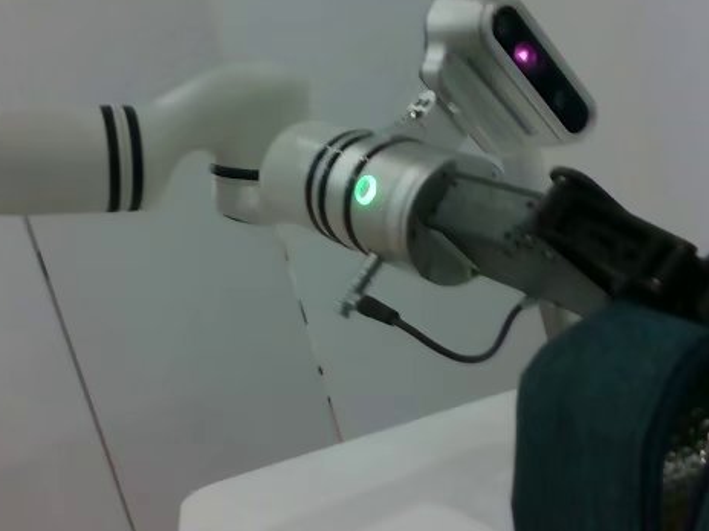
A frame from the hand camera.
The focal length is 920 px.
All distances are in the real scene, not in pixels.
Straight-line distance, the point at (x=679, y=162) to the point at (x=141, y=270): 0.87 metres.
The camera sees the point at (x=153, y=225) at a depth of 1.48 metres.
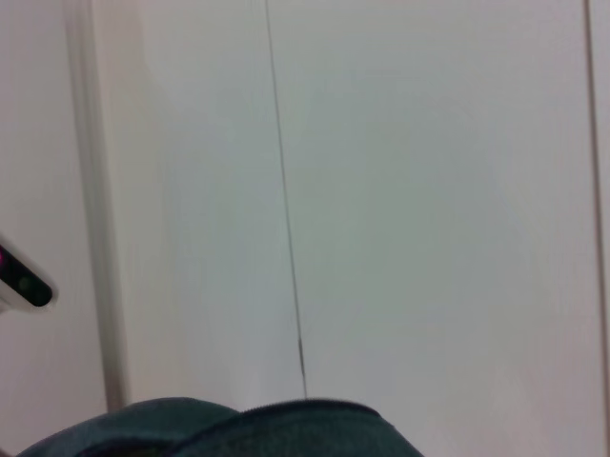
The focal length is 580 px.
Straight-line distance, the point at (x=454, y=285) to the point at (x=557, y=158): 0.13 metres.
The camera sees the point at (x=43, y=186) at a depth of 1.24 metres.
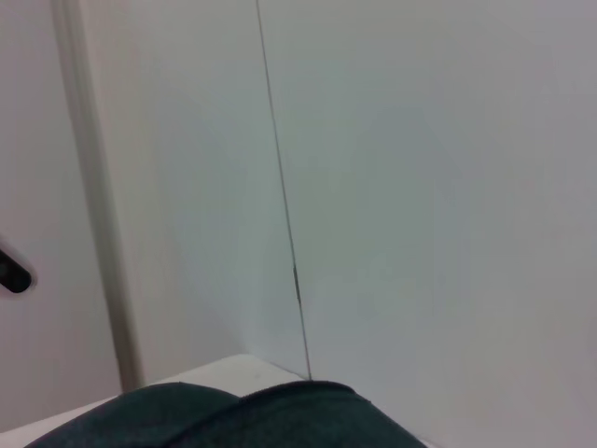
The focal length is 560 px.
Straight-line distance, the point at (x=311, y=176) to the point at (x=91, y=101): 0.74 metres.
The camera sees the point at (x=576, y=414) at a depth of 0.39 metres.
